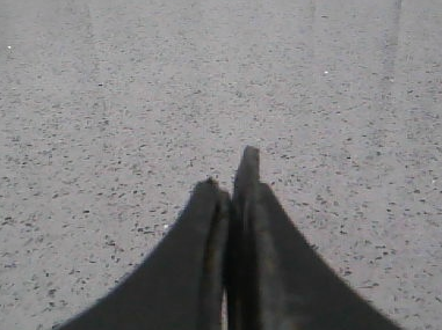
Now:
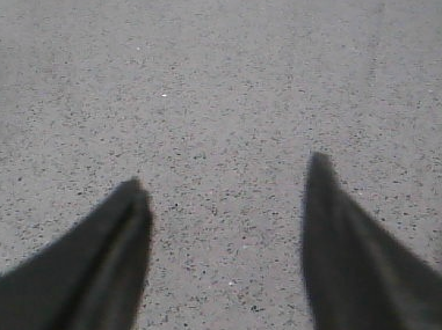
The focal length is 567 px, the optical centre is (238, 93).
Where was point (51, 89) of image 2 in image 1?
[71, 21]
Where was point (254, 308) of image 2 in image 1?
[284, 154]
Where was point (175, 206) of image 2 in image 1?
[198, 90]
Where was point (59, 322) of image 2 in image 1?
on the gripper
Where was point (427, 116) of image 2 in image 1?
out of view
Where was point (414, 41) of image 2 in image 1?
out of view
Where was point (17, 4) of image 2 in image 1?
out of view
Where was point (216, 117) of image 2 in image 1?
[238, 34]
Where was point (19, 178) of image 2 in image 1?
[38, 75]
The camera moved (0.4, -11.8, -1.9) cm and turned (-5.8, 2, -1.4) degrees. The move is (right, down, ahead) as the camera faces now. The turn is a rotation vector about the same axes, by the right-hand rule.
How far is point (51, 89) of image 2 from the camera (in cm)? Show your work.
Same point in image 1: (71, 21)
Lens distortion: small
Without the rotation = (71, 21) rotated by (5.8, -2, 1.4) degrees = (48, -44)
Parallax in y = -44 − 89 = -133 px
Pixels from centre = -44 − 93 = -137 px
Depth = (focal length × move down − pixels from centre × move ahead) / parallax = (567 × (-11.8) − (-137) × (-1.9)) / (-133) = (-6690.6 − 260.3) / (-133) = -6950.9 / (-133) = 52.3 cm
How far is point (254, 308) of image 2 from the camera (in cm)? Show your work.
Same point in image 1: (284, 154)
Lens distortion: small
Without the rotation = (284, 154) rotated by (5.8, -2, 1.4) degrees = (263, 97)
Parallax in y = 97 − 308 = -211 px
Pixels from centre = 97 − 93 = 4 px
Depth = (focal length × move down − pixels from centre × move ahead) / parallax = (567 × (-11.8) − 4 × (-1.9)) / (-211) = (-6690.6 − (-7.6)) / (-211) = -6683 / (-211) = 31.7 cm
